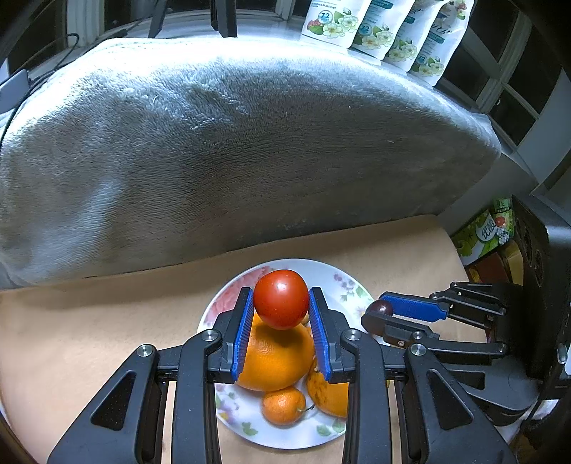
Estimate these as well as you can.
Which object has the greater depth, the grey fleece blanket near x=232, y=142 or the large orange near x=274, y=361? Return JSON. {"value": "large orange"}
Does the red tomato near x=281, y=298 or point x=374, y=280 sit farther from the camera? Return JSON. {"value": "point x=374, y=280"}
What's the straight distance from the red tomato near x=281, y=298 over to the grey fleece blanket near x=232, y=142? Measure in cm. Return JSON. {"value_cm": 8.4}
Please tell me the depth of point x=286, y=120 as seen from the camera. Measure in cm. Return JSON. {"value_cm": 10.6}
